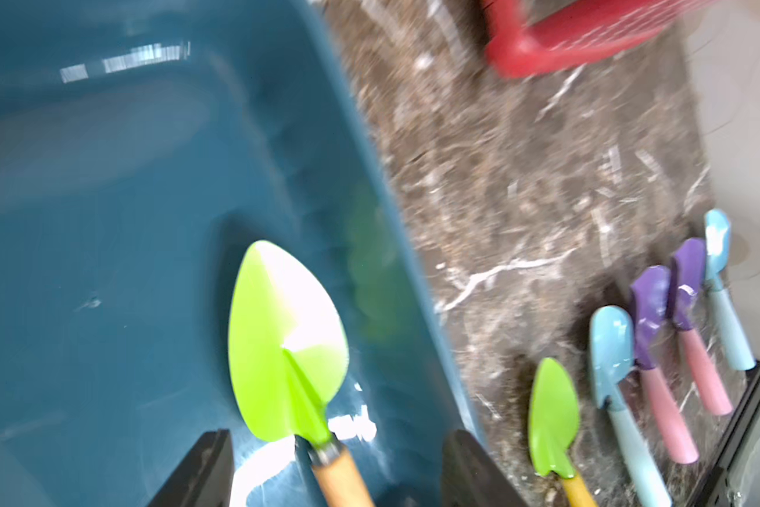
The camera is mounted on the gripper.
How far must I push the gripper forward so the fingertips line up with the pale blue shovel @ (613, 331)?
22.9 centimeters.
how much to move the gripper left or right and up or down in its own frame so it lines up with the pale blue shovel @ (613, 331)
Right 26.6 centimeters / down 16.4 centimeters.
